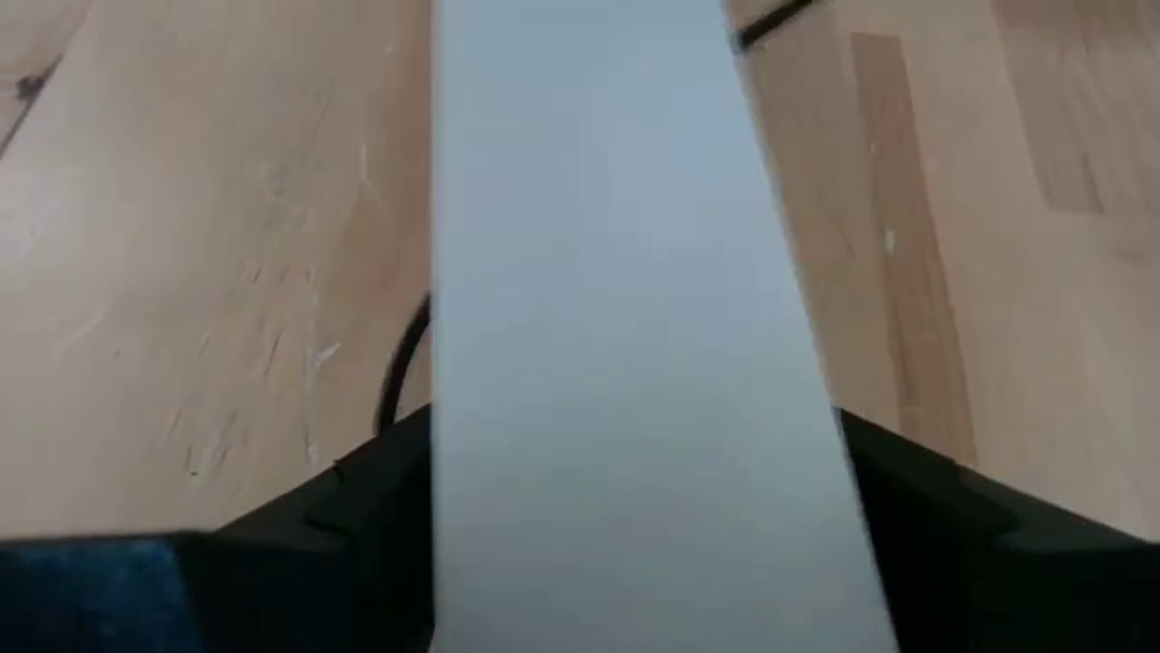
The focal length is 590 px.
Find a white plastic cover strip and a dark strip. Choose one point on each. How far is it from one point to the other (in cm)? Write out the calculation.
White plastic cover strip: at (649, 528), depth: about 6.8 cm
Dark strip: at (758, 29), depth: about 16.1 cm
Difference in the image plane: about 11.2 cm
Depth difference = 16.1 - 6.8 = 9.3 cm
Distance = sqrt(difference in the image plane^2 + depth difference^2) = sqrt(11.2^2 + 9.3^2) = 14.6 cm
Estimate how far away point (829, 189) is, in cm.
14.1
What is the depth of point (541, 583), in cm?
6.4
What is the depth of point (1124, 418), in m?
0.120
